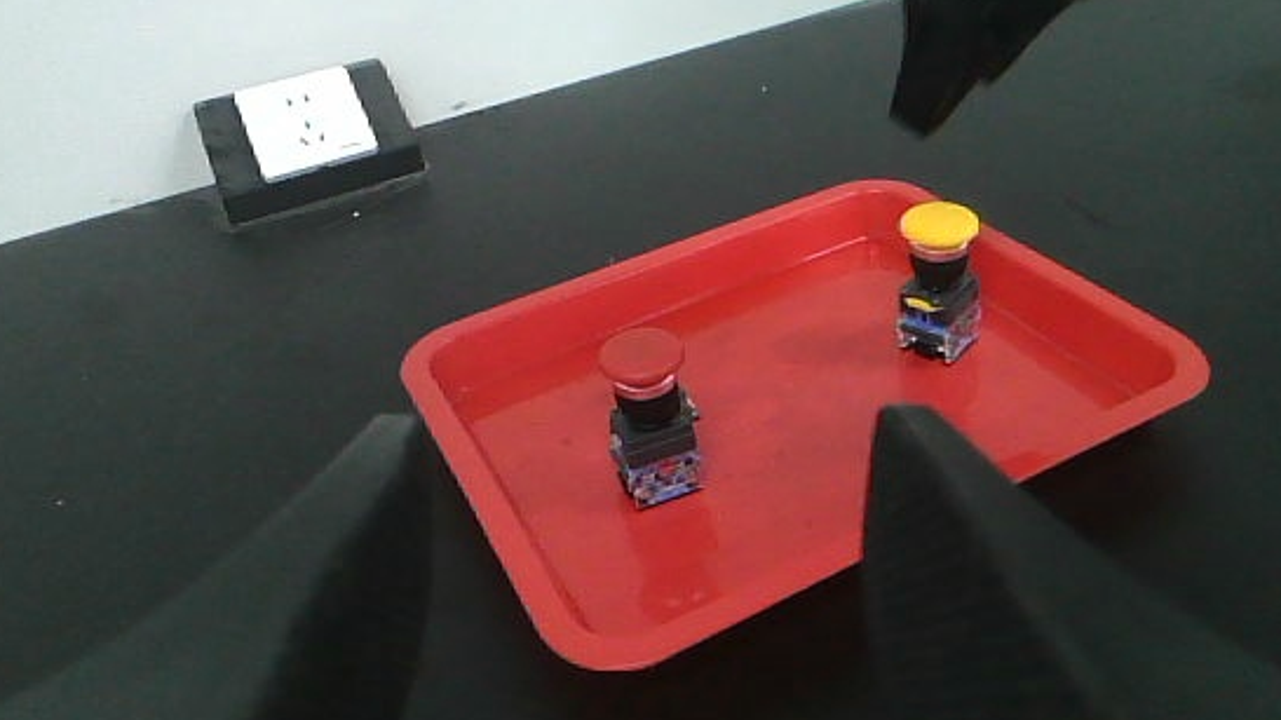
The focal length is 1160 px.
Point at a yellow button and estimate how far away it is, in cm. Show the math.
Position in the image: (939, 226)
Opposite edges: (899, 226), (977, 226)
Size in pixels = 977 - 899 = 78 px
Actual size ≈ 3.8 cm
Distance from the camera = focal length · actual size / size in pixels = 1160 · 3.8 / 78 = 56.5 cm
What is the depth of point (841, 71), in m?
0.978
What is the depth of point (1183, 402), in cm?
51.7
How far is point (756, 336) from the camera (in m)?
0.646
